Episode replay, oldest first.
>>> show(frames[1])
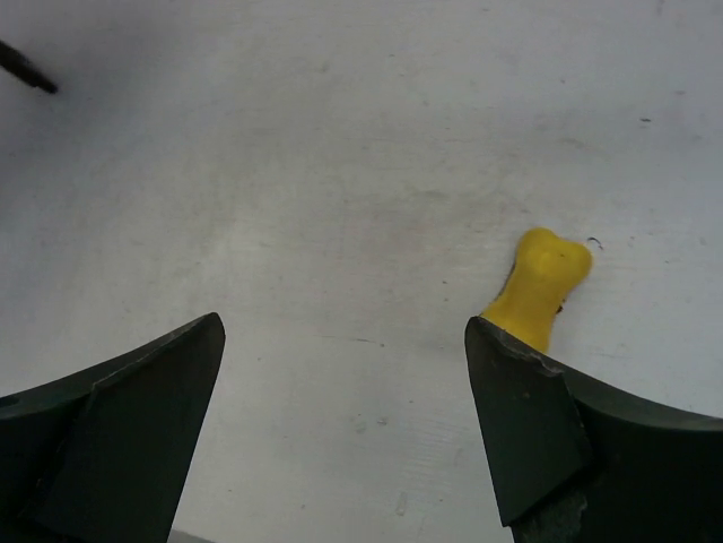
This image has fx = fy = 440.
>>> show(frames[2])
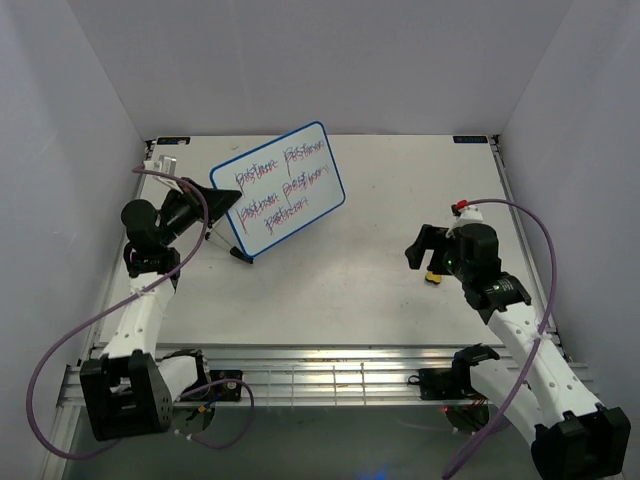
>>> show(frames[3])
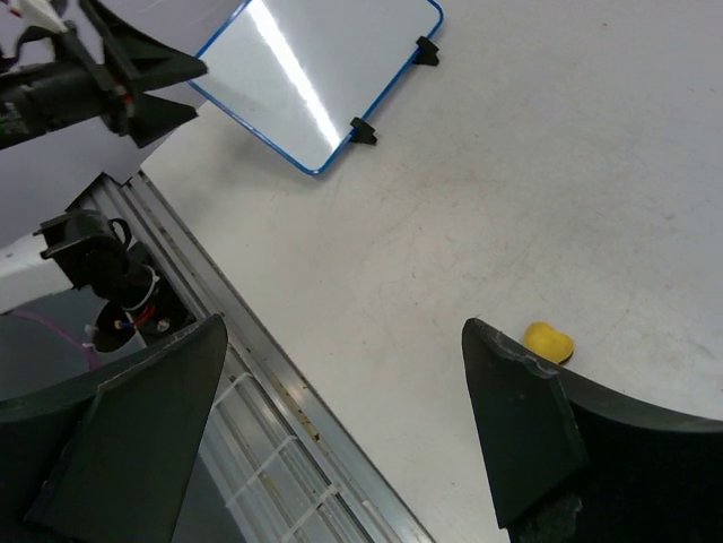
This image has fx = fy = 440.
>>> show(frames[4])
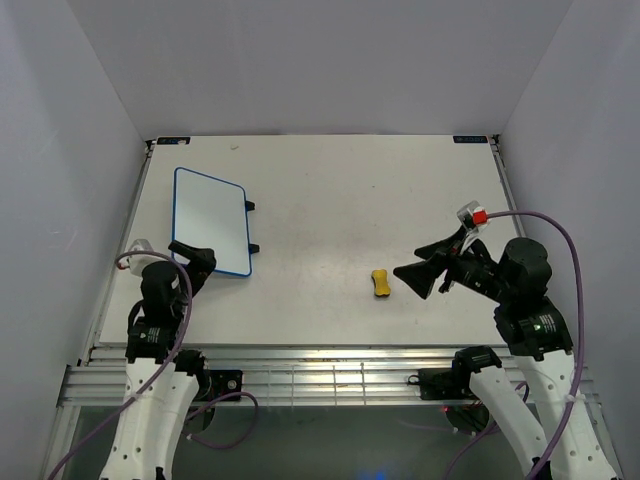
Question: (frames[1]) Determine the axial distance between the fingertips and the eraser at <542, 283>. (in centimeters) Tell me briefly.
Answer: I'd say 6.9 cm.

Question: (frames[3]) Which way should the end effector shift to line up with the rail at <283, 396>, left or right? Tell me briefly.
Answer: Confirmed: left.

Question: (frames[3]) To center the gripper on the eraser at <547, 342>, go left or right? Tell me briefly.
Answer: That's right.

